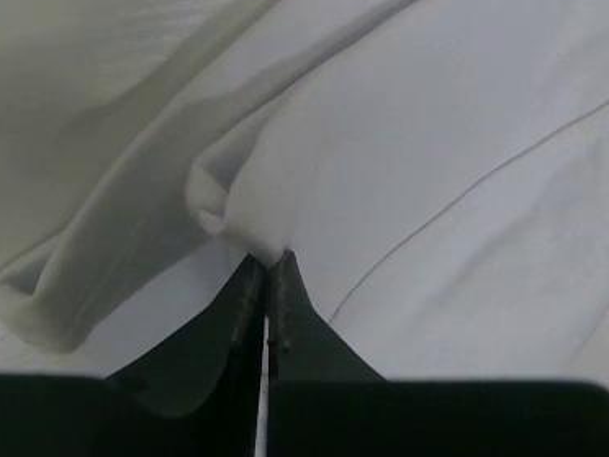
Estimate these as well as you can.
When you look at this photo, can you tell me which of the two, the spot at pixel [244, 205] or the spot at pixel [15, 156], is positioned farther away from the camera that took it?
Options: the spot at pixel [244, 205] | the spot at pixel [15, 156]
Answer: the spot at pixel [244, 205]
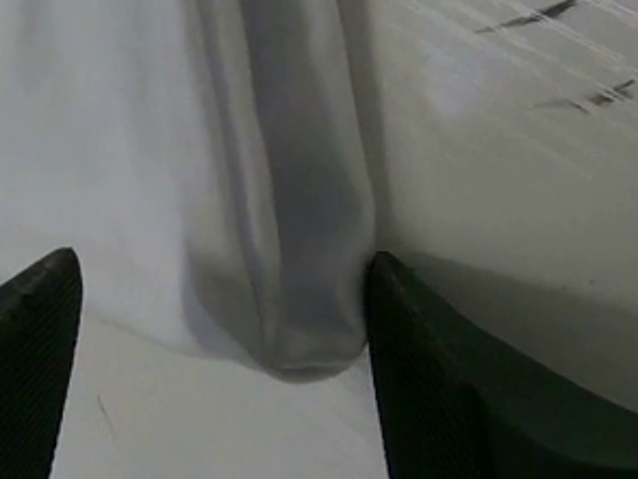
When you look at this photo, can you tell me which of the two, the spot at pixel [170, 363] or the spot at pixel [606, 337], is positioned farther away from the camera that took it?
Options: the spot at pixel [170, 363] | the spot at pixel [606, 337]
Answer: the spot at pixel [170, 363]
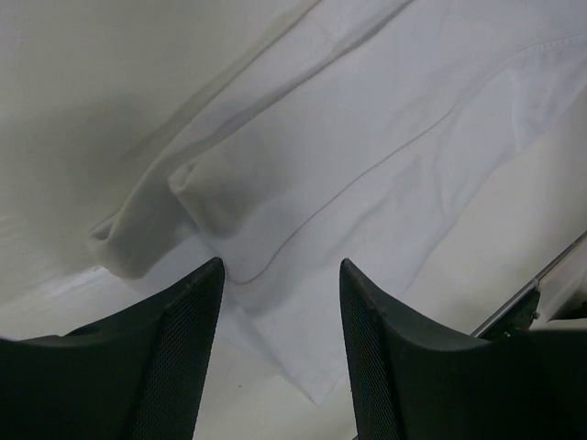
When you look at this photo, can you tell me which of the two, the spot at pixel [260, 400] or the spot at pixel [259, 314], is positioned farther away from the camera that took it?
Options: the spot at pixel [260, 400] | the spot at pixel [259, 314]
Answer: the spot at pixel [260, 400]
